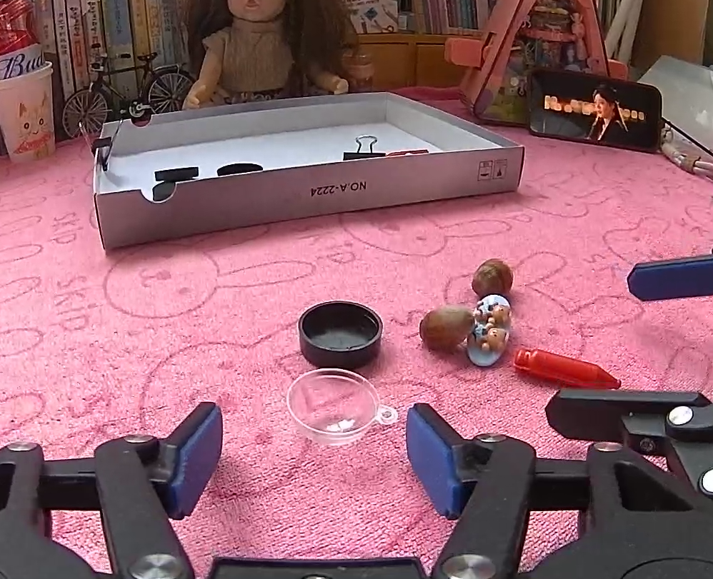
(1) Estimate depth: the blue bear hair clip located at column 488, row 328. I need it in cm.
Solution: about 21.5 centimeters
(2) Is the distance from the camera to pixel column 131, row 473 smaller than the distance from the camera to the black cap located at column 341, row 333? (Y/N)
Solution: Y
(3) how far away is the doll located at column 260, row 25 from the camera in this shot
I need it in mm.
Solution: about 525 millimeters
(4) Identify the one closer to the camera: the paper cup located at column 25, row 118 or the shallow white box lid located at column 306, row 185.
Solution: the shallow white box lid
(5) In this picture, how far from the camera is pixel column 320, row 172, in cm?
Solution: about 32.0 centimeters
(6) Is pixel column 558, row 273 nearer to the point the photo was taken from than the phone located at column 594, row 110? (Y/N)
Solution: Y
